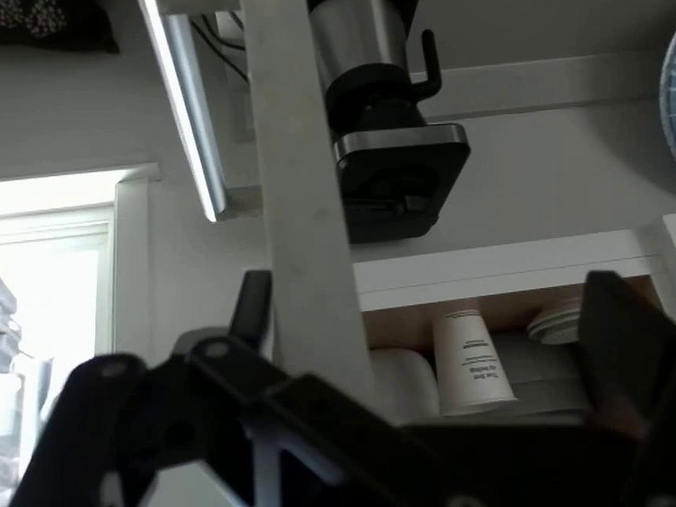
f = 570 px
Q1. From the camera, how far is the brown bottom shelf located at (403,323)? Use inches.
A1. 23.8 inches

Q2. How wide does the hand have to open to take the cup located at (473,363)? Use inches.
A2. 2.5 inches

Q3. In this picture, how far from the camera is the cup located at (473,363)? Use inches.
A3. 22.4 inches

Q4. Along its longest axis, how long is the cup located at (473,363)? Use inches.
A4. 3.9 inches

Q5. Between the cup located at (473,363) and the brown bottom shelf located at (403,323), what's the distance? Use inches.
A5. 3.2 inches

